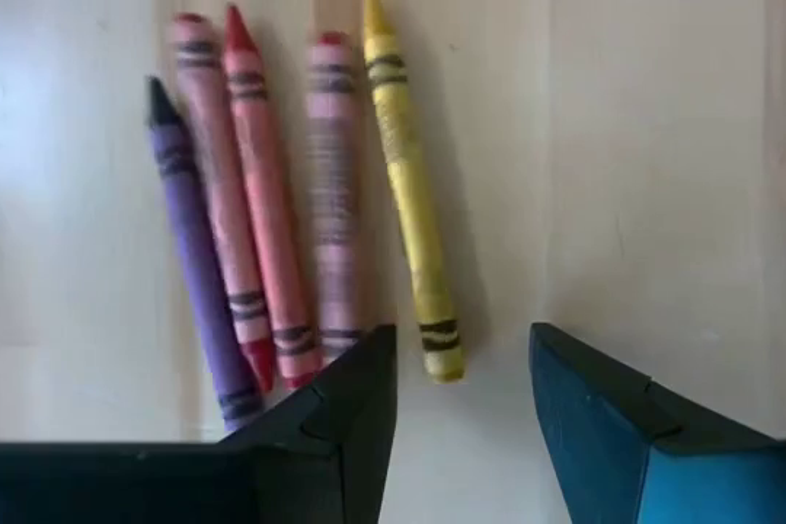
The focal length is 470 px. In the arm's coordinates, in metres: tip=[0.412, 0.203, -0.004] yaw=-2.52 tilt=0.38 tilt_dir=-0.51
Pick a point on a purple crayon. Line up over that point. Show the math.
Purple crayon: pixel (233, 377)
Spot straight below the gripper: (468, 348)
Gap right in the picture ≈ -0.055 m
Gap up in the picture ≈ -0.007 m
Picture right, in the arm's axes = (cos(yaw), sin(yaw)) = (cos(-2.52), sin(-2.52)) = (-0.813, -0.582)
Picture up, in the arm's axes = (-sin(yaw), cos(yaw)) = (0.582, -0.813)
Move = gap right · picture right + gap up · picture up = -0.055 · (-0.813, -0.582) + (-0.007) · (0.582, -0.813) = (0.041, 0.038) m
Goal = tip + move = (0.412, 0.203) + (0.041, 0.038) = (0.453, 0.241) m
Distance to move = √(0.041² + 0.038²) = 0.056 m
Already lined up (within 0.02 m)? 0.056 ≥ 0.02, so no
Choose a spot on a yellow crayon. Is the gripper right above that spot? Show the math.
Yellow crayon: pixel (437, 318)
Spot straight below the gripper: (468, 348)
Gap right in the picture ≈ -0.006 m
Gap up in the picture ≈ 0.008 m
Picture right, in the arm's axes = (cos(yaw), sin(yaw)) = (cos(-2.52), sin(-2.52)) = (-0.813, -0.582)
Picture up, in the arm's axes = (-sin(yaw), cos(yaw)) = (0.582, -0.813)
Move = gap right · picture right + gap up · picture up = -0.006 · (-0.813, -0.582) + 0.008 · (0.582, -0.813) = (0.010, -0.003) m
Goal = tip + move = (0.412, 0.203) + (0.010, -0.003) = (0.422, 0.200) m
Distance to move = √(0.010² + (-0.003)²) = 0.010 m
Lined up (within 0.02 m)? 0.010 < 0.02, so yes
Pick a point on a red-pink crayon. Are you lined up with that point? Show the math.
Red-pink crayon: pixel (255, 124)
Spot straight below the gripper: (468, 348)
Gap right in the picture ≈ -0.050 m
Gap up in the picture ≈ 0.053 m
Picture right, in the arm's axes = (cos(yaw), sin(yaw)) = (cos(-2.52), sin(-2.52)) = (-0.813, -0.582)
Picture up, in the arm's axes = (-sin(yaw), cos(yaw)) = (0.582, -0.813)
Move = gap right · picture right + gap up · picture up = -0.050 · (-0.813, -0.582) + 0.053 · (0.582, -0.813) = (0.071, -0.014) m
Goal = tip + move = (0.412, 0.203) + (0.071, -0.014) = (0.483, 0.189) m
Distance to move = √(0.071² + (-0.014)²) = 0.072 m
Lined up (within 0.02 m)? 0.072 ≥ 0.02, so no
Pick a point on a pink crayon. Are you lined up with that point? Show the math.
Pink crayon: pixel (200, 77)
Spot straight below the gripper: (468, 348)
Gap right in the picture ≈ -0.064 m
Gap up in the picture ≈ 0.064 m
Picture right, in the arm's axes = (cos(yaw), sin(yaw)) = (cos(-2.52), sin(-2.52)) = (-0.813, -0.582)
Picture up, in the arm's axes = (-sin(yaw), cos(yaw)) = (0.582, -0.813)
Move = gap right · picture right + gap up · picture up = -0.064 · (-0.813, -0.582) + 0.064 · (0.582, -0.813) = (0.089, -0.015) m
Goal = tip + move = (0.412, 0.203) + (0.089, -0.015) = (0.501, 0.188) m
Distance to move = √(0.089² + (-0.015)²) = 0.090 m
Lined up (within 0.02 m)? 0.090 ≥ 0.02, so no
